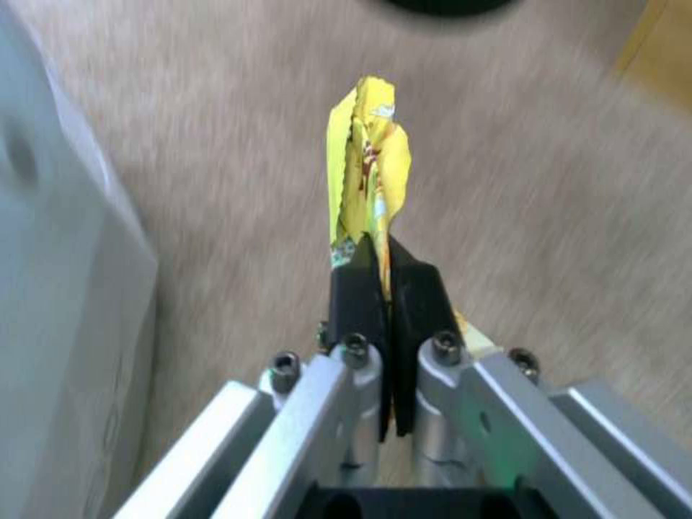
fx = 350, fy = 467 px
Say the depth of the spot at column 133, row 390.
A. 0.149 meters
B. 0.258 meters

B

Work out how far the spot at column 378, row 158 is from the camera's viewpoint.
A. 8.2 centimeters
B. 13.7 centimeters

B

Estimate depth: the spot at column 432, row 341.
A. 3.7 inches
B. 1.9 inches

A

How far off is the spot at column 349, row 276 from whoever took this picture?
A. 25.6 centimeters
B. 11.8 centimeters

B

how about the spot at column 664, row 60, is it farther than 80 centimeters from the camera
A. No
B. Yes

A

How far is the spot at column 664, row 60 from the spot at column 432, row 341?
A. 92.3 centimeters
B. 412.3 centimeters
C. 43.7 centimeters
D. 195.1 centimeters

C

